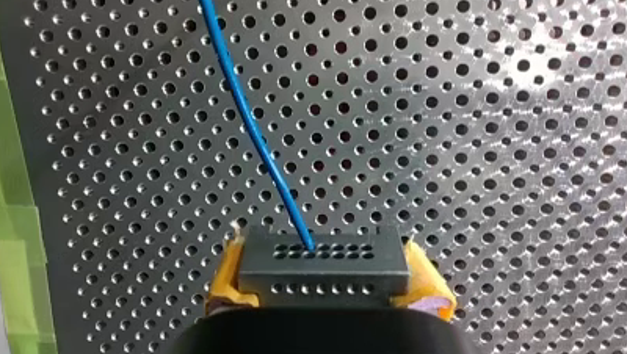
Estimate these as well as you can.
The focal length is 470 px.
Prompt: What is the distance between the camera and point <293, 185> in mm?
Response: About 342 millimeters.

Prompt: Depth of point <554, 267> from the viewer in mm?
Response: Depth: 346 millimeters.

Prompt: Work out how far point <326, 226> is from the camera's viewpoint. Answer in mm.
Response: Its depth is about 347 millimeters.

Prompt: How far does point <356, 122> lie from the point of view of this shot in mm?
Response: About 335 millimeters from the camera.

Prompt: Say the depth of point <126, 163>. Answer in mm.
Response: Point <126, 163> sits about 345 millimeters away.

